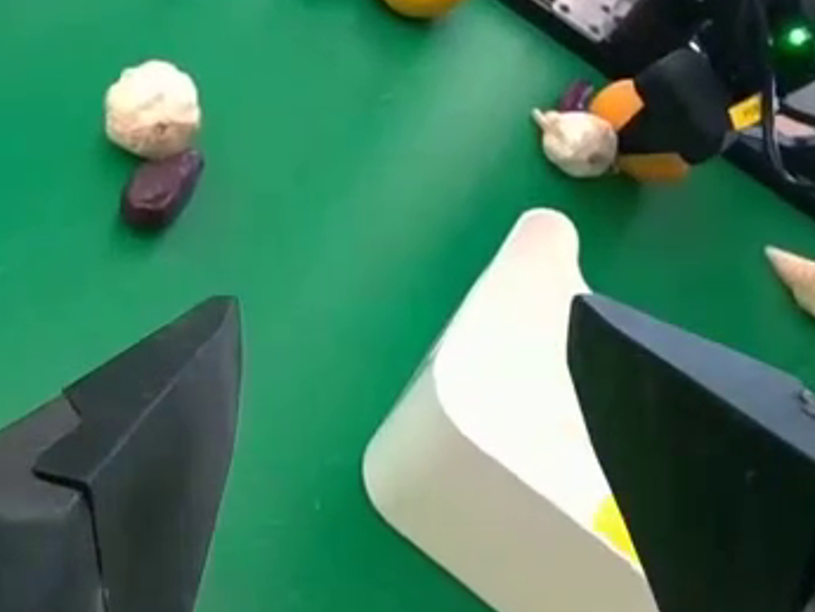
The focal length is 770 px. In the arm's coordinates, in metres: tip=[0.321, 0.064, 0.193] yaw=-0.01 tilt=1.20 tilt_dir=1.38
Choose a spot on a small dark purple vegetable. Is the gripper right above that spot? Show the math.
Small dark purple vegetable: at (164, 180)
Spot straight below the gripper: below the image
Gap right in the image ≈ -0.023 m
Gap up in the image ≈ 0.193 m
Image right, in the arm's axes = (cos(yaw), sin(yaw)) = (cos(-0.01), sin(-0.01)) = (1.000, -0.010)
Image up, in the arm's axes = (-sin(yaw), cos(yaw)) = (0.010, 1.000)
Move = gap right × image right + gap up × image up = -0.023 × (1.000, -0.010) + 0.193 × (0.010, 1.000) = (-0.021, 0.193) m
Target = tip + move = (0.321, 0.064) + (-0.021, 0.193) = (0.300, 0.257) m
Distance to move = √((-0.021)² + 0.193²) = 0.194 m
Lined up (within 0.02 m)? 0.194 ≥ 0.02, so no
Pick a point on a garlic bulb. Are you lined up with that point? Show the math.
Garlic bulb: at (152, 109)
Spot straight below the gripper: below the image
Gap right in the image ≈ -0.037 m
Gap up in the image ≈ 0.221 m
Image right, in the arm's axes = (cos(yaw), sin(yaw)) = (cos(-0.01), sin(-0.01)) = (1.000, -0.010)
Image up, in the arm's axes = (-sin(yaw), cos(yaw)) = (0.010, 1.000)
Move = gap right × image right + gap up × image up = -0.037 × (1.000, -0.010) + 0.221 × (0.010, 1.000) = (-0.035, 0.221) m
Target = tip + move = (0.321, 0.064) + (-0.035, 0.221) = (0.286, 0.285) m
Distance to move = √((-0.035)² + 0.221²) = 0.224 m
Lined up (within 0.02 m)? 0.224 ≥ 0.02, so no
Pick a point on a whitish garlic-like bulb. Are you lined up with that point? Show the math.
Whitish garlic-like bulb: at (577, 133)
Spot straight below the gripper: below the image
Gap right in the image ≈ 0.222 m
Gap up in the image ≈ 0.325 m
Image right, in the arm's axes = (cos(yaw), sin(yaw)) = (cos(-0.01), sin(-0.01)) = (1.000, -0.010)
Image up, in the arm's axes = (-sin(yaw), cos(yaw)) = (0.010, 1.000)
Move = gap right × image right + gap up × image up = 0.222 × (1.000, -0.010) + 0.325 × (0.010, 1.000) = (0.225, 0.323) m
Target = tip + move = (0.321, 0.064) + (0.225, 0.323) = (0.546, 0.387) m
Distance to move = √(0.225² + 0.323²) = 0.394 m
Lined up (within 0.02 m)? 0.394 ≥ 0.02, so no
